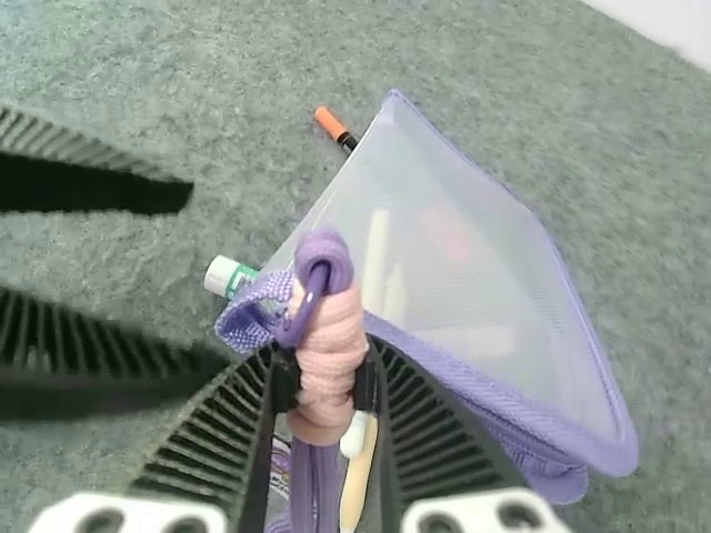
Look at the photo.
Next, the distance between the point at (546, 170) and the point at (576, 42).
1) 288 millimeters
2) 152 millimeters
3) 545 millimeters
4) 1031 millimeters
2

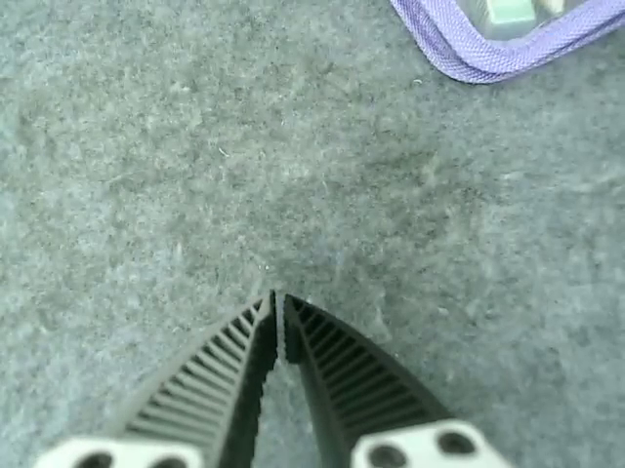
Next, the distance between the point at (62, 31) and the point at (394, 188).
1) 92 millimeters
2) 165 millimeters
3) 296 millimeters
2

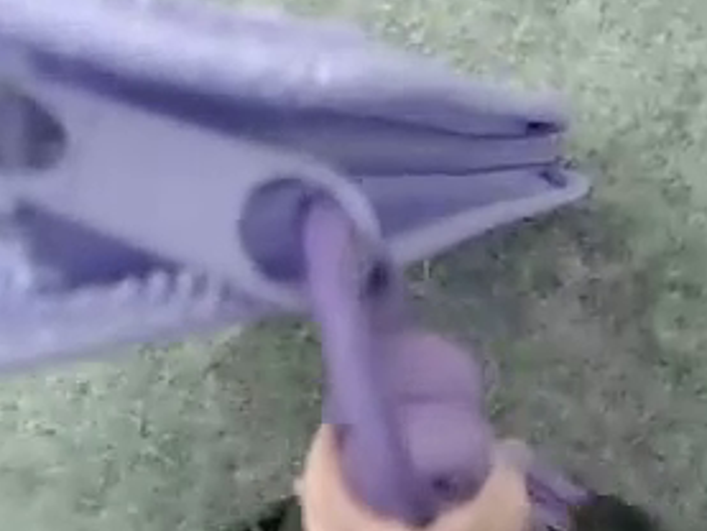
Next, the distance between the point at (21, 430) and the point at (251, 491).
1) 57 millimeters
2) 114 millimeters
1

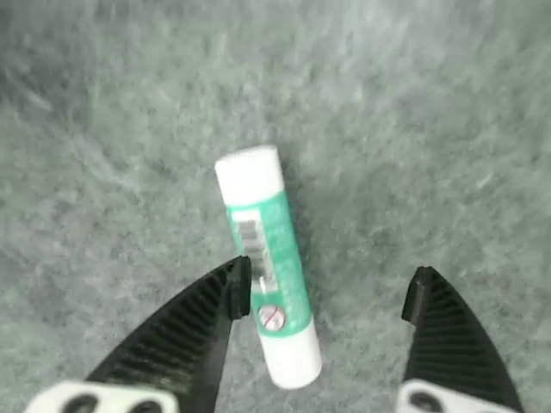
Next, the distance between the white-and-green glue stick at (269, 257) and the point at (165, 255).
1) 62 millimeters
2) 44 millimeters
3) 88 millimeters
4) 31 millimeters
2

